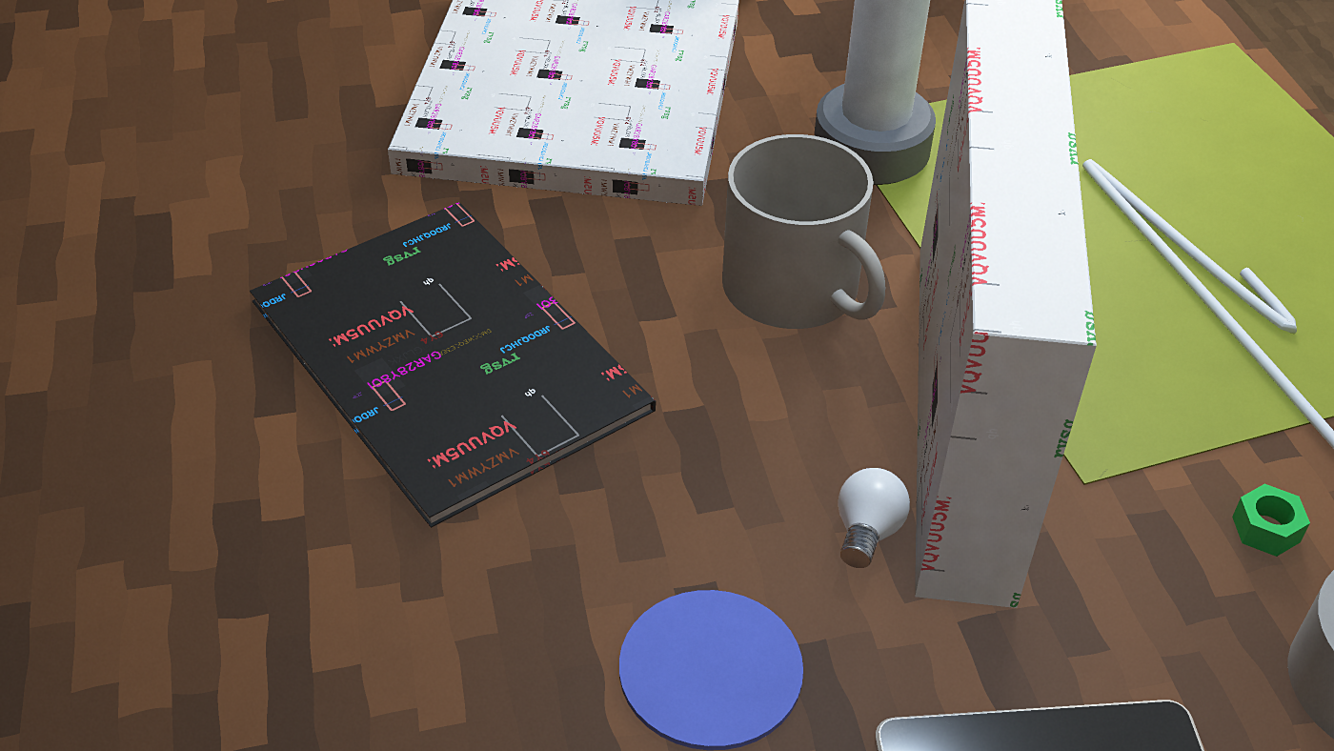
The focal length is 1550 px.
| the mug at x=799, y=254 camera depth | 90.3 centimeters |
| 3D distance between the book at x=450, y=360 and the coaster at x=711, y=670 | 25.7 centimeters |
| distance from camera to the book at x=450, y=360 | 90.9 centimeters |
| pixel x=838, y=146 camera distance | 93.9 centimeters |
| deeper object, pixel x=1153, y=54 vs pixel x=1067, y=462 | pixel x=1153, y=54 |
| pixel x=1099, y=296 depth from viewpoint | 96.9 centimeters |
